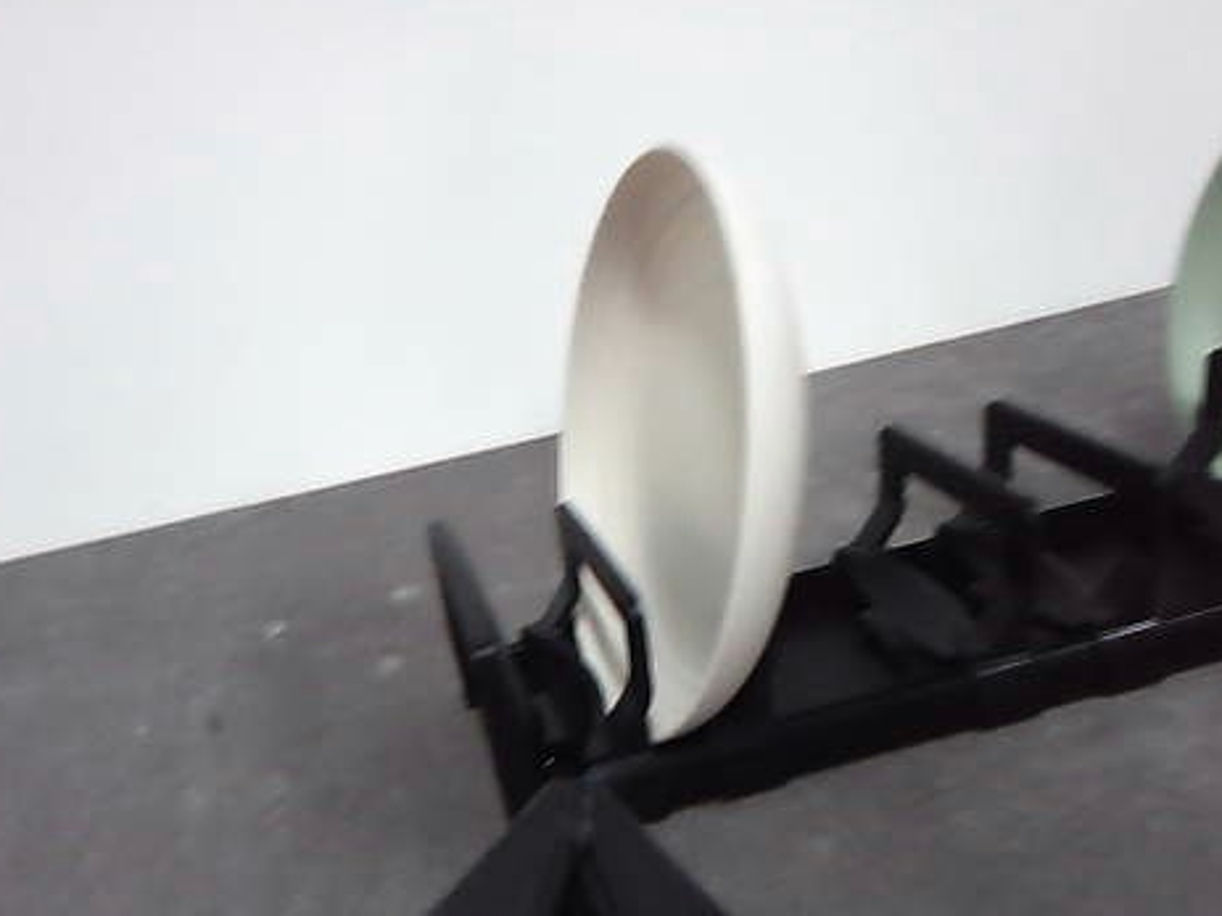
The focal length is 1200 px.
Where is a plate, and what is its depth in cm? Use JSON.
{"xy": [687, 368], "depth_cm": 43.9}
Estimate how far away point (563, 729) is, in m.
0.431
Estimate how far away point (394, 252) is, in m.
0.711
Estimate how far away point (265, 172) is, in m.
0.677
